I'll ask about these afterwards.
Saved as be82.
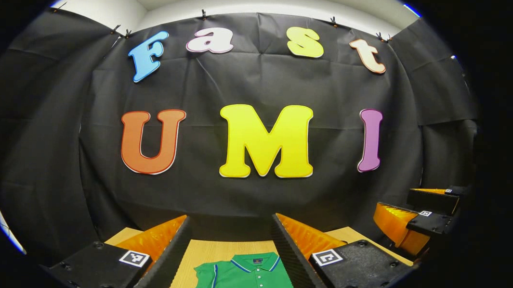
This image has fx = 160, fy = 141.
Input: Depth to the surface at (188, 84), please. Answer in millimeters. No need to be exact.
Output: I'd say 506 millimetres.
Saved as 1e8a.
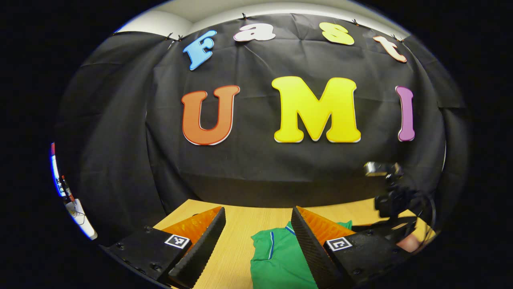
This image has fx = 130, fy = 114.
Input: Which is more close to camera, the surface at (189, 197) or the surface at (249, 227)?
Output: The surface at (249, 227), I think.
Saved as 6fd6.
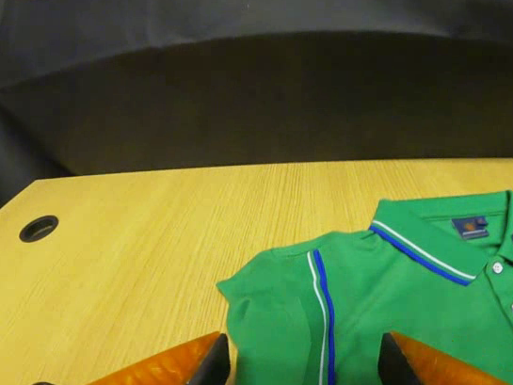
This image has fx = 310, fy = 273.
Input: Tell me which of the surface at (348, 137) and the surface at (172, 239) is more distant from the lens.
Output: The surface at (348, 137), by depth.
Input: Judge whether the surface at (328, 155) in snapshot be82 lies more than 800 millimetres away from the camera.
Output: No
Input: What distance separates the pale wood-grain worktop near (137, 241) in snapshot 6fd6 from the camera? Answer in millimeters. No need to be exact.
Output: Roughly 259 millimetres.
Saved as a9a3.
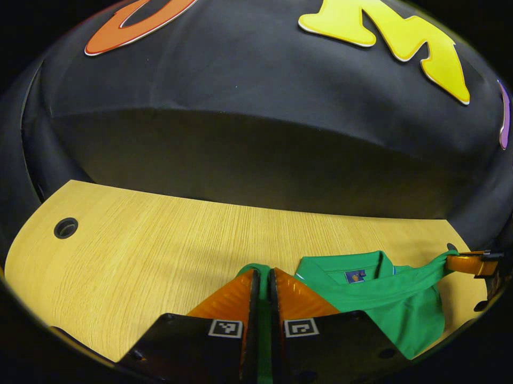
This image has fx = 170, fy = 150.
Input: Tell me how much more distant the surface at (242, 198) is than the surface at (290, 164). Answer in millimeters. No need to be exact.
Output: 57 millimetres, approximately.
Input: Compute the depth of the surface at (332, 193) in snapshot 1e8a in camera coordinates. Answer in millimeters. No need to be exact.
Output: Close to 480 millimetres.
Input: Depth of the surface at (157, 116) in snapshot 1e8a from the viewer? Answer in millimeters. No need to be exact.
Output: Close to 522 millimetres.
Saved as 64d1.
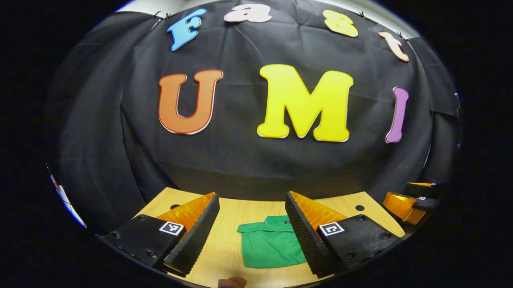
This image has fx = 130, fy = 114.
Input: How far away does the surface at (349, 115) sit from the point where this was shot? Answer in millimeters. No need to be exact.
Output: Roughly 370 millimetres from the viewpoint.
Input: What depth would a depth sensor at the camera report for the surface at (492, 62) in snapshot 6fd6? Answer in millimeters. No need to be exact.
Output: It's about 229 millimetres away.
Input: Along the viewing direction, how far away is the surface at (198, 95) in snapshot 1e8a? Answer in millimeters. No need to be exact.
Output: I'd say 477 millimetres.
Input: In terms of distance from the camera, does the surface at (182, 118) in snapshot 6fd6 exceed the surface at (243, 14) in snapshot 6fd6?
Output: Yes
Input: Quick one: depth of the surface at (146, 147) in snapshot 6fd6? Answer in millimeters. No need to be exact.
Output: Roughly 363 millimetres.
